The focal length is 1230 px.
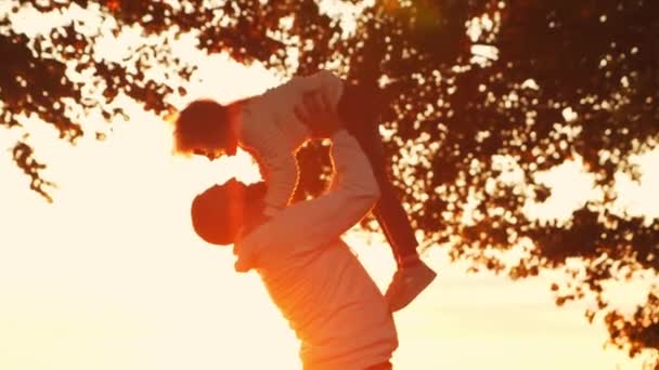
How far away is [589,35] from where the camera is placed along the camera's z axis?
58.9 ft

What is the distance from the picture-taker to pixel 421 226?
2202cm

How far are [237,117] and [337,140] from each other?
3.06 ft

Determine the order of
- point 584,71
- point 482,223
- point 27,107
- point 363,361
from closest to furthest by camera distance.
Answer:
1. point 363,361
2. point 27,107
3. point 584,71
4. point 482,223

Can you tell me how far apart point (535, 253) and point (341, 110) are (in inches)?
674

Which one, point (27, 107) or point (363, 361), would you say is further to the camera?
point (27, 107)

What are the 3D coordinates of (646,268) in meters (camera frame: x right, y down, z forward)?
(5.53, 1.47, 21.44)

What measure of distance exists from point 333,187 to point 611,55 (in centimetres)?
1422

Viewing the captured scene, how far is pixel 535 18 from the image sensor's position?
1817 cm

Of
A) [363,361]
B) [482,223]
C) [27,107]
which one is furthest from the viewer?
[482,223]

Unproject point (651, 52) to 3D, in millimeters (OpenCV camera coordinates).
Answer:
(4698, -1934, 17906)

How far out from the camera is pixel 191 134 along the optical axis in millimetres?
5527

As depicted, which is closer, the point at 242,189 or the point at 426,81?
the point at 242,189

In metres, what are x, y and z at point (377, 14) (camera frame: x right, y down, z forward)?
(0.75, -2.66, 19.16)

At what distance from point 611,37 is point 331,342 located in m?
14.0

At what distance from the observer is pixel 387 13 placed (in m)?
19.0

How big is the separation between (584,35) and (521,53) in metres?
1.26

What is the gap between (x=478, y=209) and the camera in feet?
73.0

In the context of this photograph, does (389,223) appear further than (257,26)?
No

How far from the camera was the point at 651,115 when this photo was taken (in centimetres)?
1819

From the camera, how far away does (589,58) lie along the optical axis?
18.4 meters

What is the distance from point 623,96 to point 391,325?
14.7 meters

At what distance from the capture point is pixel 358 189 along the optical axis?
4.82 meters
